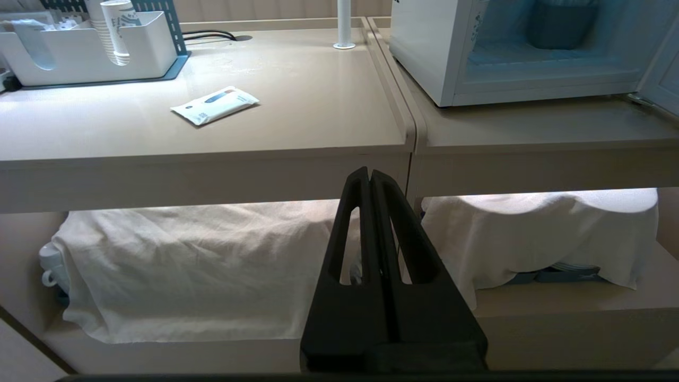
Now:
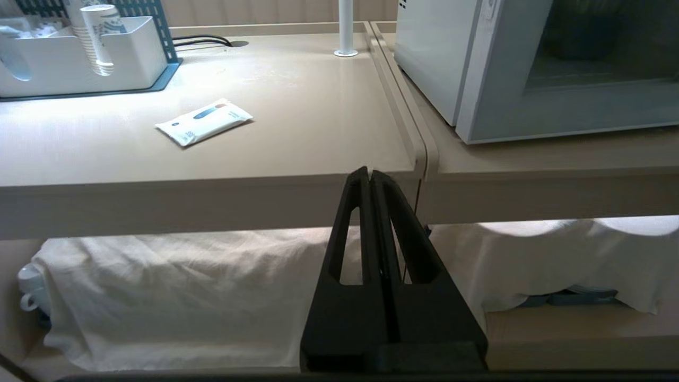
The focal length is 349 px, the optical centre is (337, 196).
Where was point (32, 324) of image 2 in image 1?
[51, 300]
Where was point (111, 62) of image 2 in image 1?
[127, 53]
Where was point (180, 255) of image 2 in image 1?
[190, 234]
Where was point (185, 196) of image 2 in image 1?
[200, 168]
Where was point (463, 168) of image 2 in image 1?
[449, 142]
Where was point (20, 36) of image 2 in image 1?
[45, 28]
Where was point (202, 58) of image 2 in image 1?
[209, 51]
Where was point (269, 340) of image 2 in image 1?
[273, 314]
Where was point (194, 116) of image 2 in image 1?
[205, 101]
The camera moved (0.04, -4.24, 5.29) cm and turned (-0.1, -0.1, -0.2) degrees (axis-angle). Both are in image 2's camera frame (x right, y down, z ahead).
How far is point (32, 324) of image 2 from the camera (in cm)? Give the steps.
In image 1: (51, 300)
Lens distortion: small
With the camera's turn undone = (51, 300) rotated by (0.1, 0.1, 0.2) degrees = (52, 298)
Parallax in y = 298 - 324 = -26 px
Pixels from centre = 298 - 196 = 102 px
Depth = (focal length × move down - pixels from centre × move ahead) / parallax = (349 × (-4.24) - 102 × 5.29) / (-26) = (-1479.76 - 539.58) / (-26) = -2019.34 / (-26) = 77.7 cm
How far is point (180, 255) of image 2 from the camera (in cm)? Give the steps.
In image 1: (190, 234)
Lens distortion: small
With the camera's turn undone = (190, 234) rotated by (0.1, 0.1, 0.2) degrees = (191, 233)
Parallax in y = 233 - 255 = -22 px
Pixels from centre = 233 - 196 = 37 px
Depth = (focal length × move down - pixels from centre × move ahead) / parallax = (349 × (-4.24) - 37 × 5.29) / (-22) = (-1479.76 - 195.73) / (-22) = -1675.49 / (-22) = 76.2 cm
